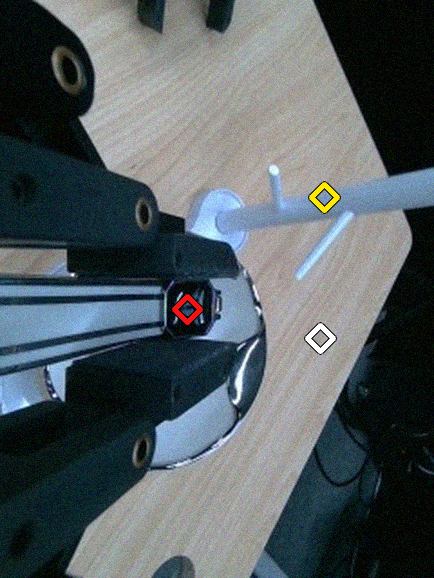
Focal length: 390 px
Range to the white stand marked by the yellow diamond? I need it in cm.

Roughly 25.6 centimeters from the viewpoint.

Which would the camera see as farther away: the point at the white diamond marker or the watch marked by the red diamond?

the point at the white diamond marker

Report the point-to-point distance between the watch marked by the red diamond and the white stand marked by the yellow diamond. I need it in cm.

Approximately 17.5 centimeters.

